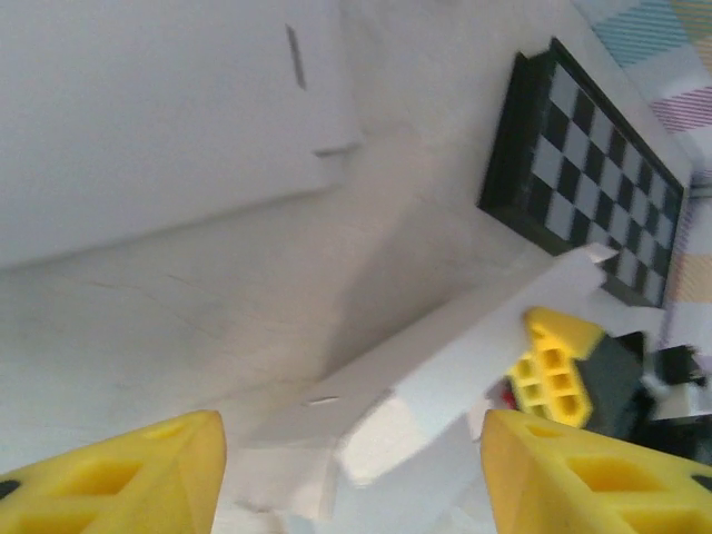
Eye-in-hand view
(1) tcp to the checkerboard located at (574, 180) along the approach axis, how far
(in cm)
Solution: 38.0
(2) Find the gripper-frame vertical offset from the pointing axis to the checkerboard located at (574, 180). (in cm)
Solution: down 4.4
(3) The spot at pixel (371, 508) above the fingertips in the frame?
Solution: no
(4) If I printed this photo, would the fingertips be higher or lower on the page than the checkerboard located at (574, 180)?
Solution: lower
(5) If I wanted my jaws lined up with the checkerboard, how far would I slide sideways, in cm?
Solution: right 23.6
